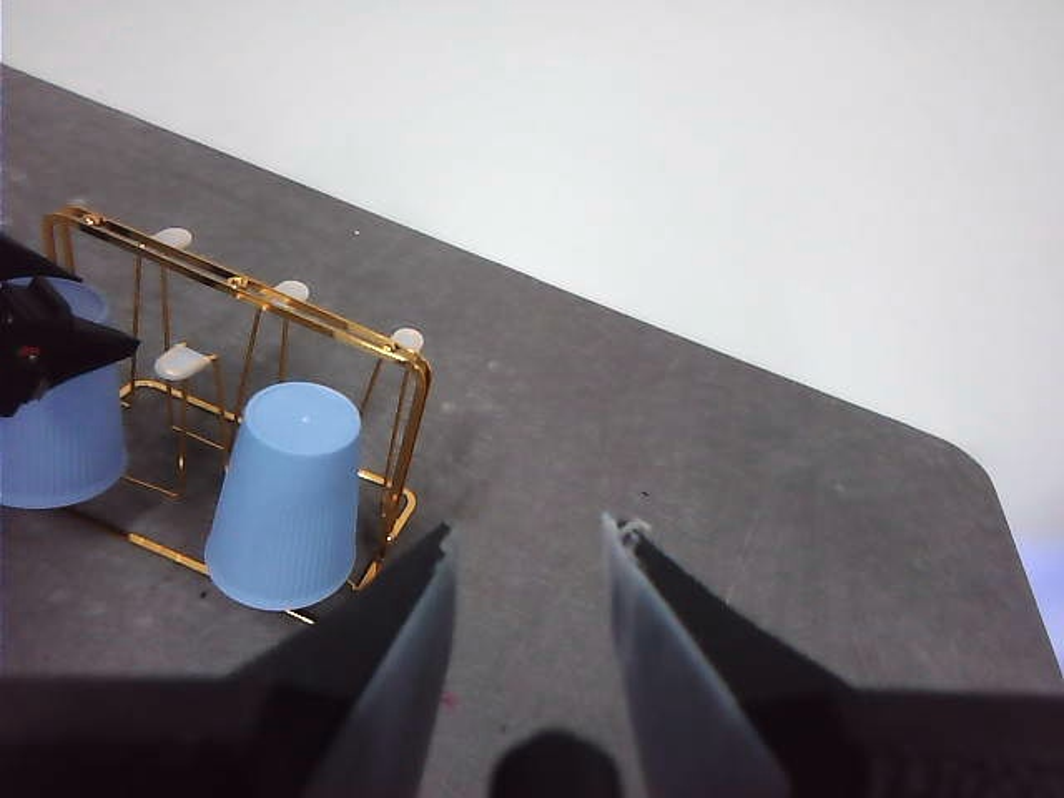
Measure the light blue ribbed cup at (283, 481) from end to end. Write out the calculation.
Actual size ≈ 12.4 cm
Edges: (278, 609), (287, 383)
Size in pixels = √((287 − 278)² + (609 − 383)²) = 226 px
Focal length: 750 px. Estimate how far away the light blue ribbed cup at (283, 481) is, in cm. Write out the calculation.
Depth = focal length × actual size ÷ size in pixels = 750 × 12.4 ÷ 226 = 41.2 cm
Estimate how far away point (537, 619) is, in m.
0.505
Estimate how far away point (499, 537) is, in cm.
54.7
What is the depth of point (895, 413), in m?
0.855
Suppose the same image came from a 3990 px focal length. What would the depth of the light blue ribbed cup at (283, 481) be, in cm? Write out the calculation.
Depth = focal length × actual size ÷ size in pixels = 3990 × 12.4 ÷ 226 = 218.9 cm
